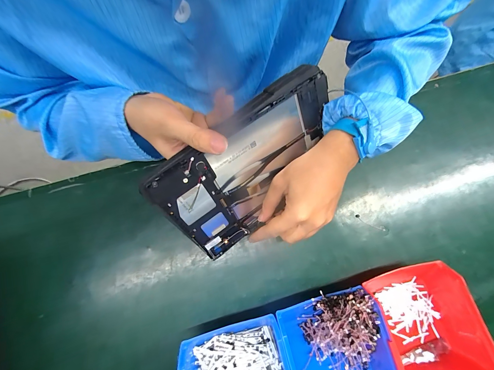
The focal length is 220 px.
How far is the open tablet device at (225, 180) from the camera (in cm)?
28.7
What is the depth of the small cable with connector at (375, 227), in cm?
34.8
